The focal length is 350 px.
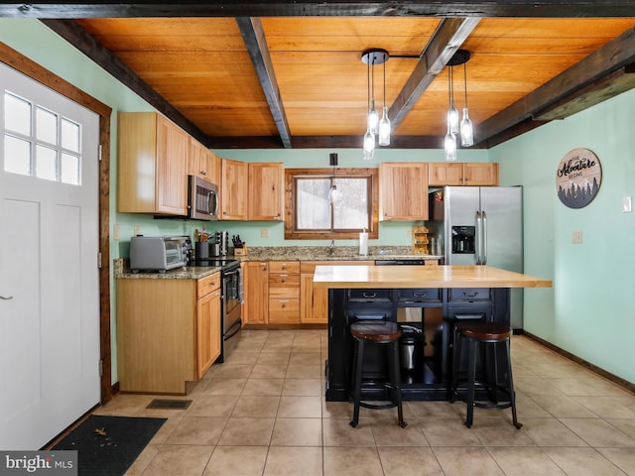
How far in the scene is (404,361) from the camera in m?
2.69

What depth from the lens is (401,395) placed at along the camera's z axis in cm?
232

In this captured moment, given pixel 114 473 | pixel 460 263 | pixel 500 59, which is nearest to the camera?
pixel 114 473

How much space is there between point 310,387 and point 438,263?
2.37 metres

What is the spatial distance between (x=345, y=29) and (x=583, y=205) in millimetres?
2633

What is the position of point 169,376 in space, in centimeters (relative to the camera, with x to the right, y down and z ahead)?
(-112, 104, 263)

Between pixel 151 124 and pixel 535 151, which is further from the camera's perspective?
pixel 535 151

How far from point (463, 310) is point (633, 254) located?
1.47 meters

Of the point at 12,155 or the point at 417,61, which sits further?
the point at 417,61

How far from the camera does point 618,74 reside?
245 centimetres

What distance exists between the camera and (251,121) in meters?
4.11

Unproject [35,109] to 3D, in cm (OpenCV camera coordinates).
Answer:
(-155, -70, 191)

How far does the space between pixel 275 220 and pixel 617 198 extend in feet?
11.7

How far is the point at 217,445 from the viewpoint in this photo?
201cm

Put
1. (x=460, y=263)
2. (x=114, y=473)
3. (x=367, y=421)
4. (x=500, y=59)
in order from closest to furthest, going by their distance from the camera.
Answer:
(x=114, y=473) < (x=367, y=421) < (x=500, y=59) < (x=460, y=263)

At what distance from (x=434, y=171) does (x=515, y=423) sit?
321 centimetres

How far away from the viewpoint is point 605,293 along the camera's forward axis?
2957mm

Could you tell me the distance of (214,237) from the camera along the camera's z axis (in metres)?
4.77

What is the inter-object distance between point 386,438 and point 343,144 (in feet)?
12.1

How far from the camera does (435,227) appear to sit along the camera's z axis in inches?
178

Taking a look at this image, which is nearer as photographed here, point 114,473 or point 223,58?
point 114,473

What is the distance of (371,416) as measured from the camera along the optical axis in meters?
2.32

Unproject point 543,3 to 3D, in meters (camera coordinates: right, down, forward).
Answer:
(0.91, -0.95, 1.41)
